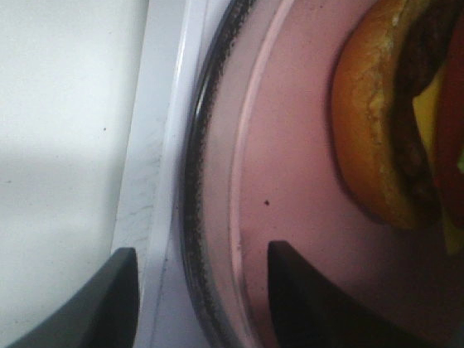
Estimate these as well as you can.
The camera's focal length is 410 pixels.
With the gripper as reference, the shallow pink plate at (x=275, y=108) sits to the right.
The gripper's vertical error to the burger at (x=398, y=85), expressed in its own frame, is 4.7 cm up.
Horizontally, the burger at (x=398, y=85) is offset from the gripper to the right.
